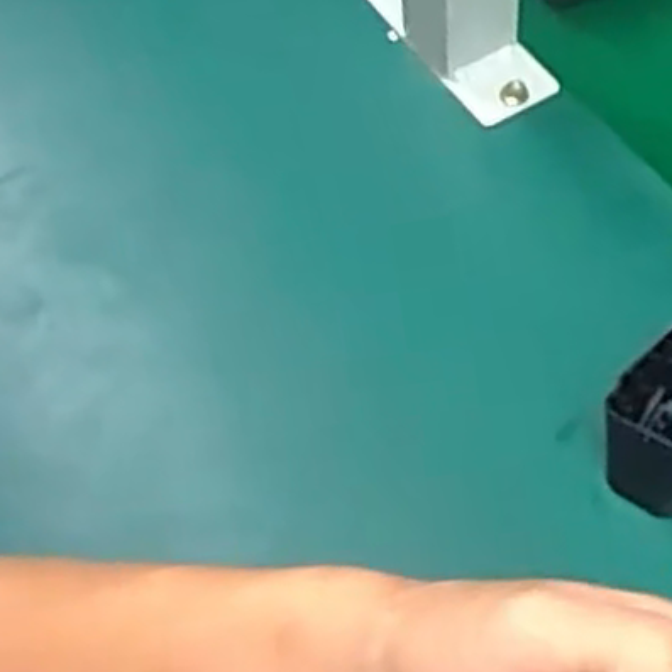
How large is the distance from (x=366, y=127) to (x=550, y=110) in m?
0.082

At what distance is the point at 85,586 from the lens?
14.37 inches

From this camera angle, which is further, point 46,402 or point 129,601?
point 46,402

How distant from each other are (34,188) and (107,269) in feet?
0.189

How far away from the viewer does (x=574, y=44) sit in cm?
58.4

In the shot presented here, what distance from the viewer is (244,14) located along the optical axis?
0.588 m

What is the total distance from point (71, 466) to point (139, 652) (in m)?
0.130

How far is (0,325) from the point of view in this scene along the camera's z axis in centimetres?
48.8

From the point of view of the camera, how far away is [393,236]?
0.526 metres

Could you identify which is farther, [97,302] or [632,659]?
[97,302]

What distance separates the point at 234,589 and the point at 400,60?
0.960ft

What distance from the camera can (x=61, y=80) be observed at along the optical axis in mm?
572

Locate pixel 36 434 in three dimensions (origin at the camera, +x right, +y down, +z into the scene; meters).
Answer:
(-0.114, 0.037, 0.473)

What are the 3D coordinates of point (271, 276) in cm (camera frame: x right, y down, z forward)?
(-2.7, -2.5, 51.9)

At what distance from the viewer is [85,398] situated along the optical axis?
0.482m

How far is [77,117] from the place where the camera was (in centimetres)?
56.1

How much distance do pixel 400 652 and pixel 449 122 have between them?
287 mm

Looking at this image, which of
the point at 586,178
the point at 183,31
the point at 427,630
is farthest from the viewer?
the point at 183,31

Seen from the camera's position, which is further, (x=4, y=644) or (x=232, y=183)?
(x=232, y=183)

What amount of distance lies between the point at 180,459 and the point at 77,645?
0.421ft

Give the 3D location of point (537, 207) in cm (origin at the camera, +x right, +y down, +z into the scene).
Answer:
(8.5, -5.5, 52.1)

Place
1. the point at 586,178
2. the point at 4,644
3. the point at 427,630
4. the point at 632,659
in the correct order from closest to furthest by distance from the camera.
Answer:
the point at 632,659, the point at 427,630, the point at 4,644, the point at 586,178

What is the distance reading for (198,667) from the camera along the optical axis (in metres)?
0.353
